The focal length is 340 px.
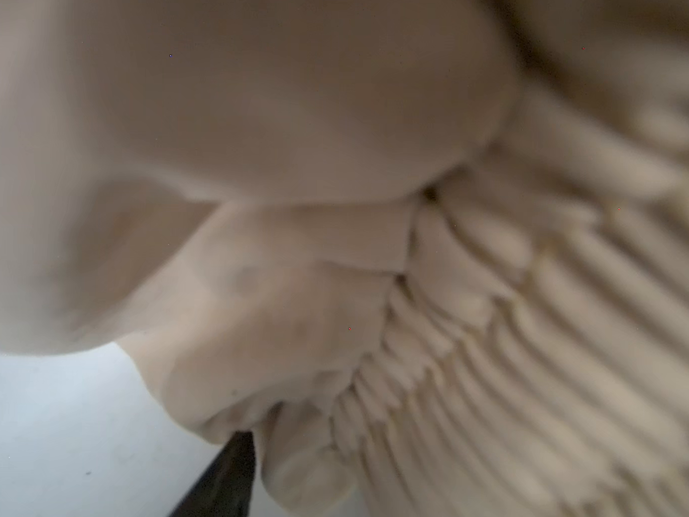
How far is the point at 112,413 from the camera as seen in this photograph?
0.17m

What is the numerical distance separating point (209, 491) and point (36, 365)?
7.76 inches

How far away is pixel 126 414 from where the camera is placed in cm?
16.9

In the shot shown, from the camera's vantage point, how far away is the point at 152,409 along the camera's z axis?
0.542ft

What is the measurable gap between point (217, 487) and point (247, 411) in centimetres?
1.8

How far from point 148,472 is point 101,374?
6.1cm

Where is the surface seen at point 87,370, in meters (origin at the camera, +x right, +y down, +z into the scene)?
(-0.138, 0.056, 0.188)

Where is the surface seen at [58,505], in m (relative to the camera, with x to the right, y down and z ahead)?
(-0.130, 0.105, 0.161)

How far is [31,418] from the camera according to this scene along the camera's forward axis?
186mm

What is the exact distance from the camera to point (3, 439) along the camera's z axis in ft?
0.61

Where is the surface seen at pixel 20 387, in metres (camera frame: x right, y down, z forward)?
(-0.182, 0.068, 0.198)

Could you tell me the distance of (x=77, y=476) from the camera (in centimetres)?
16.3

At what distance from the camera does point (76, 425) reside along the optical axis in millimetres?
175

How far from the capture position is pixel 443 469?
7.4 cm

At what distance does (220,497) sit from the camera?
7.2 centimetres
